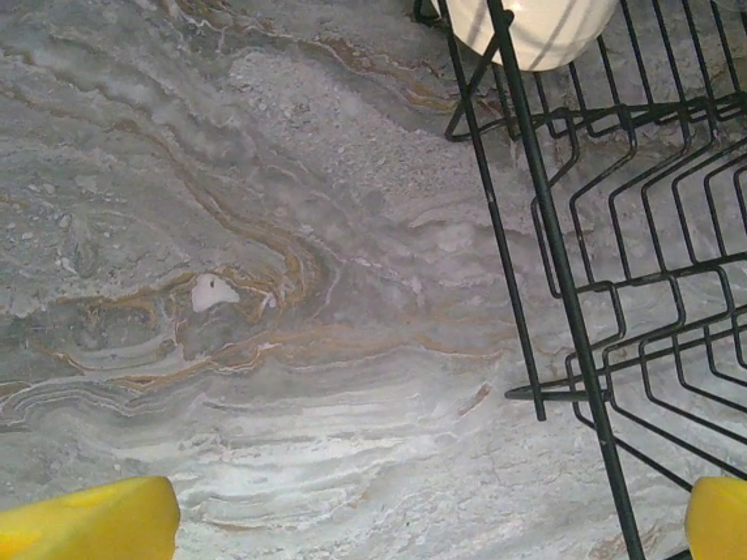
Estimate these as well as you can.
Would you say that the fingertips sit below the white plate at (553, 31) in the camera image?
Yes.
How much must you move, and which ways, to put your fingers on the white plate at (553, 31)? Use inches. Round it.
Should be 2 in right, 4 in up and 9 in forward.
